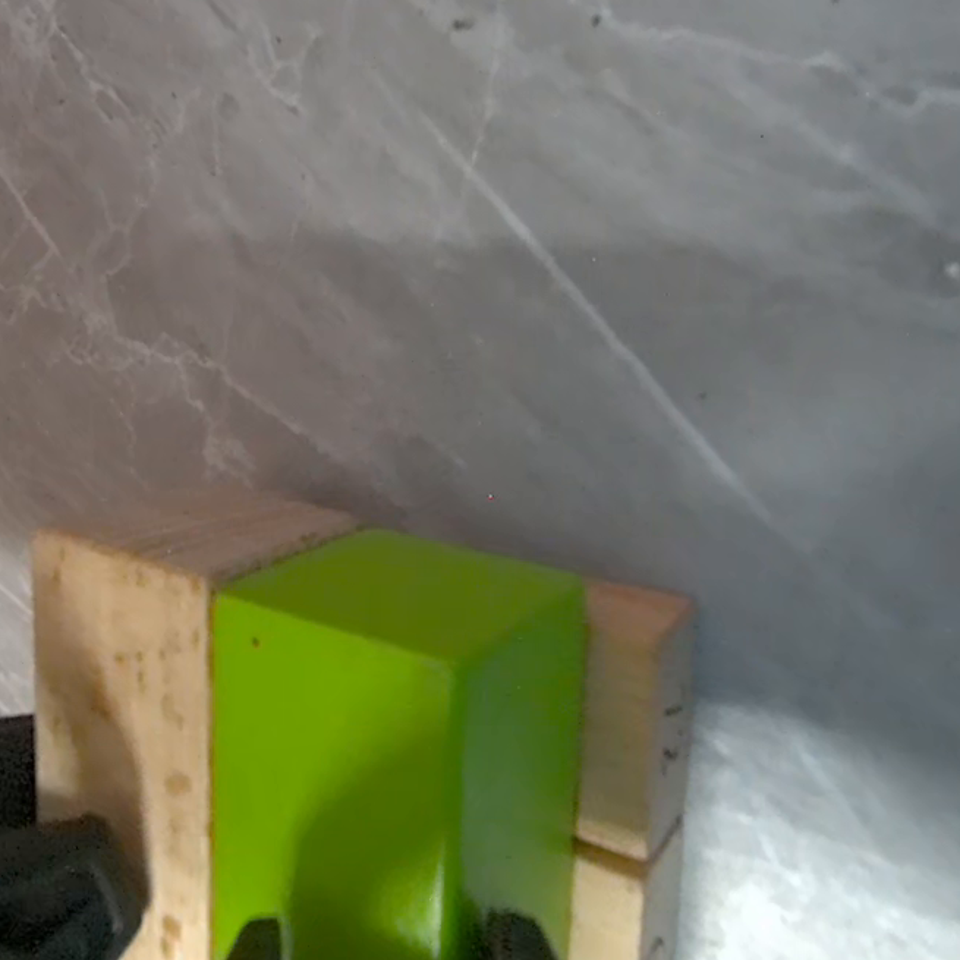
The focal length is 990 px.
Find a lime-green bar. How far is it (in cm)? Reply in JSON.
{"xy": [393, 648], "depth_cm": 8.9}
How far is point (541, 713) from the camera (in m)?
0.10
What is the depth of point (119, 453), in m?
0.17
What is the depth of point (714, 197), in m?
0.11
